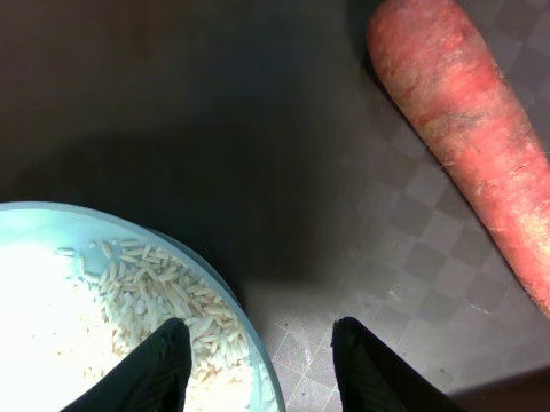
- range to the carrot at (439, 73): 100 mm
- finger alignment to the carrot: 50 mm right / 60 mm up
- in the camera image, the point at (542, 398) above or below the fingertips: below
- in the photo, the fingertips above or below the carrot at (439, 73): below
